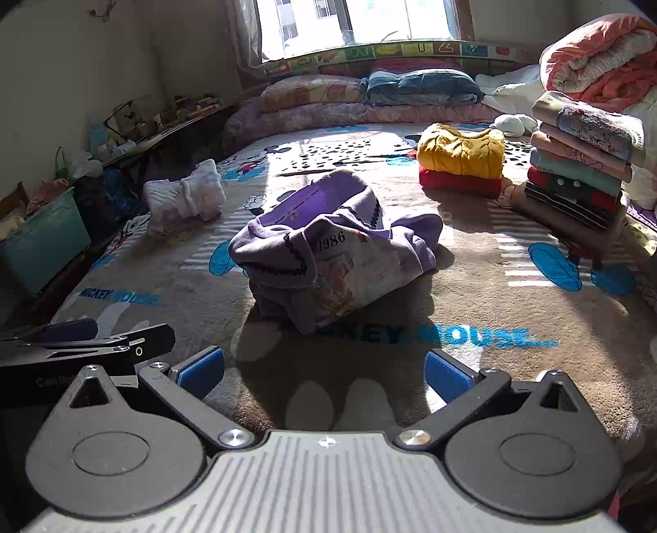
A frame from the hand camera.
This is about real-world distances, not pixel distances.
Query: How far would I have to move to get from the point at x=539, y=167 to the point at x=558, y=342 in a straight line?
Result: Approximately 33.2 cm
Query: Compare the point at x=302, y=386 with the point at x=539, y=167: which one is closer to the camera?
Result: The point at x=302, y=386
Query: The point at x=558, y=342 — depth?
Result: Approximately 28.9 cm
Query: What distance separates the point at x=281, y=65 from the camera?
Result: Approximately 153.5 cm
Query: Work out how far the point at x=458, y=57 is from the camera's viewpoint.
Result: Approximately 127.1 cm
